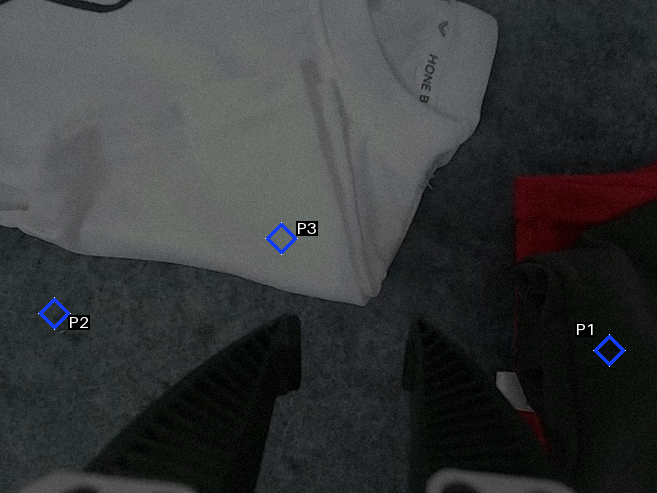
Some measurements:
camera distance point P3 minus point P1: 1.5 inches
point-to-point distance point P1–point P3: 4.5 inches
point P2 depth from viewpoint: 8.1 inches
